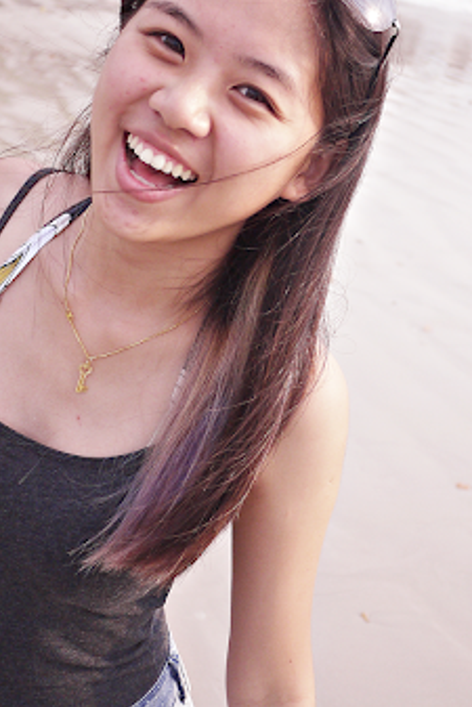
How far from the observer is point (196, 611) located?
3.04 metres

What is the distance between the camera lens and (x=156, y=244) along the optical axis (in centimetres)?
137

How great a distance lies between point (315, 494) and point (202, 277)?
37cm

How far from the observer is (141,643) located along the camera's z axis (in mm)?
1484

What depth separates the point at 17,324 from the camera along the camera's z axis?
57.1 inches

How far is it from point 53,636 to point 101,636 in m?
0.07

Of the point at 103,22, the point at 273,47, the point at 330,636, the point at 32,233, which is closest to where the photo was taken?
the point at 273,47

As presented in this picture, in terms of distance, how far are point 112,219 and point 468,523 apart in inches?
103

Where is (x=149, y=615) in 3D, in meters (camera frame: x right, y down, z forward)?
(-0.13, 0.40, 1.48)

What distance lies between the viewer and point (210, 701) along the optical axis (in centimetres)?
275

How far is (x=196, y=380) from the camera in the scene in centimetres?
138

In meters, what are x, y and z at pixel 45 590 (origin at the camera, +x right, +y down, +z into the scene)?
(-0.26, 0.32, 1.32)

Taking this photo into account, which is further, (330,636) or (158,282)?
(330,636)

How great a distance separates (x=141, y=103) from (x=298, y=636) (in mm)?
806

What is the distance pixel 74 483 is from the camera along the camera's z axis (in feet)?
4.27

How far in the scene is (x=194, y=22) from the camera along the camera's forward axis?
1.25 metres

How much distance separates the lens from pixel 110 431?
137 centimetres

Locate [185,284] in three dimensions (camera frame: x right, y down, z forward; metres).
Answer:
(-0.08, -0.11, 1.44)

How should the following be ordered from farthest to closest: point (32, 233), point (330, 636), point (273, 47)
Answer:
1. point (330, 636)
2. point (32, 233)
3. point (273, 47)

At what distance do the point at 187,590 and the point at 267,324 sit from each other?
6.22 feet

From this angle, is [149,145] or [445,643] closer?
[149,145]

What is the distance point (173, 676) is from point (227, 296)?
2.10 ft

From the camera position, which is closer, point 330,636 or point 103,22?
point 330,636
